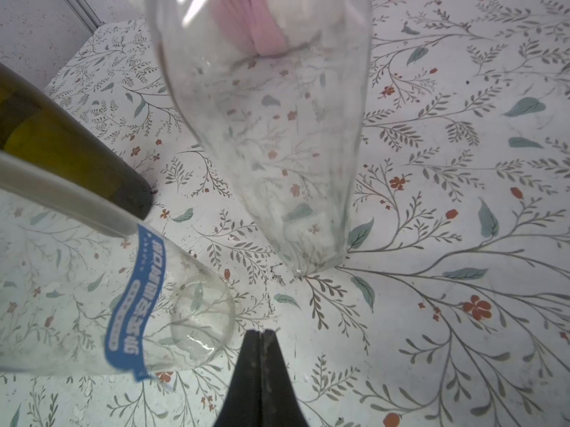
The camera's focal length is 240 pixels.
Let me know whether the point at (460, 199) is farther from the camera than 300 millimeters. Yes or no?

No

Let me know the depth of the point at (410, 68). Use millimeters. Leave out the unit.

293

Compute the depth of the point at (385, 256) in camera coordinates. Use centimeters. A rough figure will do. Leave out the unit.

21

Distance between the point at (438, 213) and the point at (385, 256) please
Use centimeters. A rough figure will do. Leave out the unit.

6

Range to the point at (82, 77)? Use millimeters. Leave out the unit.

474

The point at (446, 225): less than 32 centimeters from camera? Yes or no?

Yes

